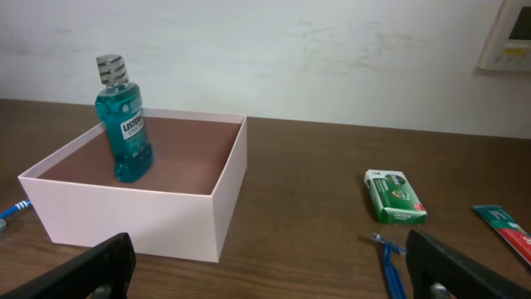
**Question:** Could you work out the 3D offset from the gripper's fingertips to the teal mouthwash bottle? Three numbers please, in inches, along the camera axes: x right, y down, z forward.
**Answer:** -7.2, -3.8, 9.7

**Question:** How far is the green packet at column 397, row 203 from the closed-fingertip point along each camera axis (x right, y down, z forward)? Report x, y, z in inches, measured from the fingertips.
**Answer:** 6.7, 1.4, 9.6

